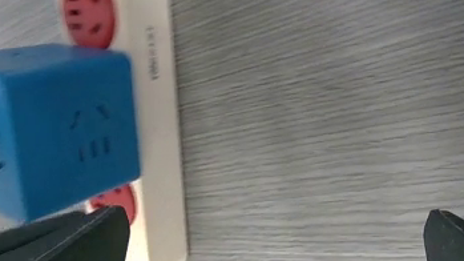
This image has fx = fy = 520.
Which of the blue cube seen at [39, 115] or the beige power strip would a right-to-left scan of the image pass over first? The beige power strip.
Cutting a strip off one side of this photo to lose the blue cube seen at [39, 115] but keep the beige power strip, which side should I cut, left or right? Left.
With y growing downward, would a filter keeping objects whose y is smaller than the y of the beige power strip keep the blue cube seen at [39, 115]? Yes.
